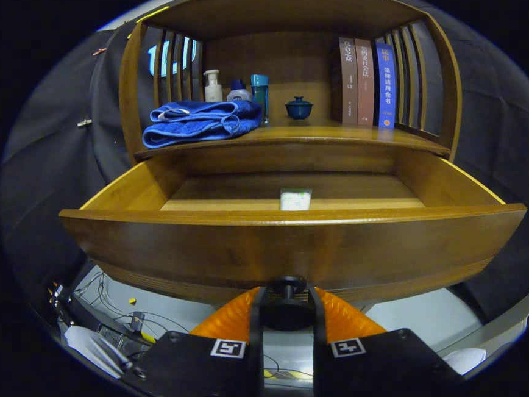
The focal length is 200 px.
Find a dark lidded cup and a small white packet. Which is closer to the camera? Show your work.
Dark lidded cup: at (298, 108), depth ≈ 41.6 cm
Small white packet: at (295, 199), depth ≈ 32.3 cm
Comparison: 32.3 < 41.6
Answer: small white packet
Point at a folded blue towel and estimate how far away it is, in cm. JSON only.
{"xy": [202, 122], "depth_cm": 24.7}
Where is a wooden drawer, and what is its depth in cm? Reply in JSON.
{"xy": [291, 243], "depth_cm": 11.7}
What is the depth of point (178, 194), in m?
0.363
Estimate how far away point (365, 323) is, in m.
0.084
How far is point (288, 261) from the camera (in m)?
0.126
